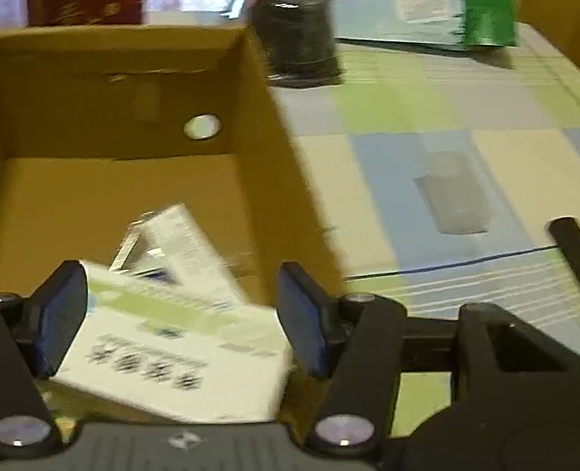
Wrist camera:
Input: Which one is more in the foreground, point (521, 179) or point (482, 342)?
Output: Point (482, 342)
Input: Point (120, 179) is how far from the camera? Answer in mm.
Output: About 444 mm
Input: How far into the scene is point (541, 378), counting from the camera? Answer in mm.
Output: About 75 mm
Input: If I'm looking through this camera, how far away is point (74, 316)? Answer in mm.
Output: About 122 mm
